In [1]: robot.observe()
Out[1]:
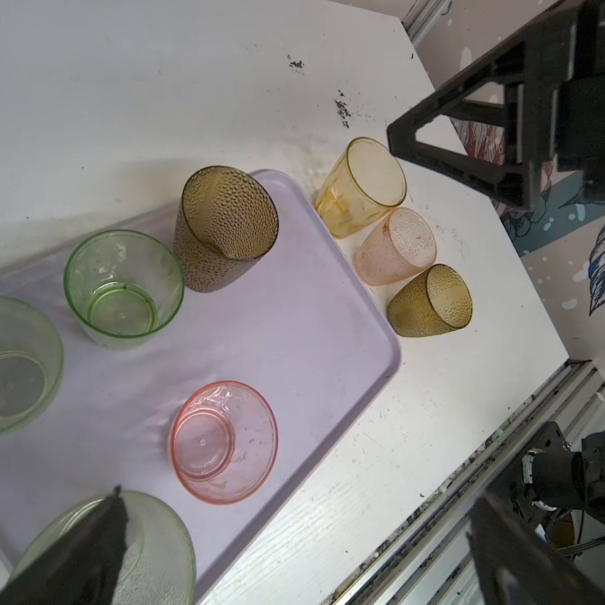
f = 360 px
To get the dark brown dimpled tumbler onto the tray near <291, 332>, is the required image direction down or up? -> down
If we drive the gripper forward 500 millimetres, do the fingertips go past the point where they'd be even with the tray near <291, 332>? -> Yes
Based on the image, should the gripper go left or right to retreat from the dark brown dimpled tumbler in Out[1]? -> right
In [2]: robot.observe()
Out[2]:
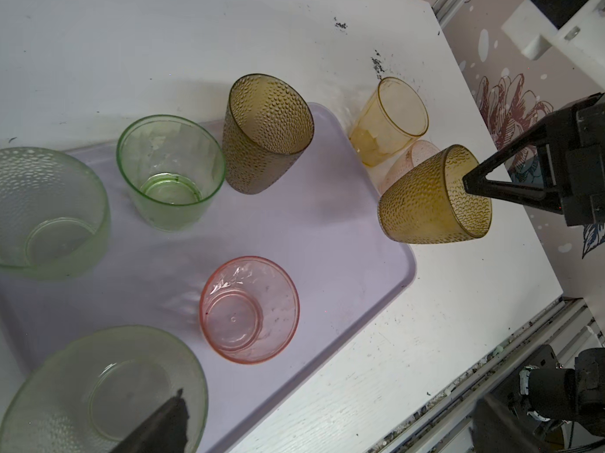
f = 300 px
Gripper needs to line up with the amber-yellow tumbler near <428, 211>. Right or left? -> right
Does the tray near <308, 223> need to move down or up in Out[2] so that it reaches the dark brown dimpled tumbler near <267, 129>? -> up
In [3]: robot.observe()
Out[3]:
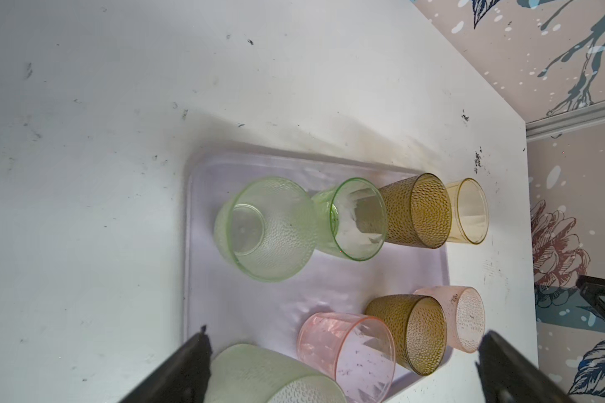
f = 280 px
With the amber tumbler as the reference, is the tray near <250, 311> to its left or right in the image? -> left
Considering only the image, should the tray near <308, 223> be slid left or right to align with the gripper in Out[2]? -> right
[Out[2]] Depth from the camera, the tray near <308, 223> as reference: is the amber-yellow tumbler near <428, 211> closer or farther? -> closer
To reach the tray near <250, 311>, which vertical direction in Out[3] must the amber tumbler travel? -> down
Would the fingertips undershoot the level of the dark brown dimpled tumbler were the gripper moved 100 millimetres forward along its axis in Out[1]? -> Yes
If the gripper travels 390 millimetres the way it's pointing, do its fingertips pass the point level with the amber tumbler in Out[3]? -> Yes
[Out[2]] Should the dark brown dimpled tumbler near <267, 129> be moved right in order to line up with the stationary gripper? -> Yes
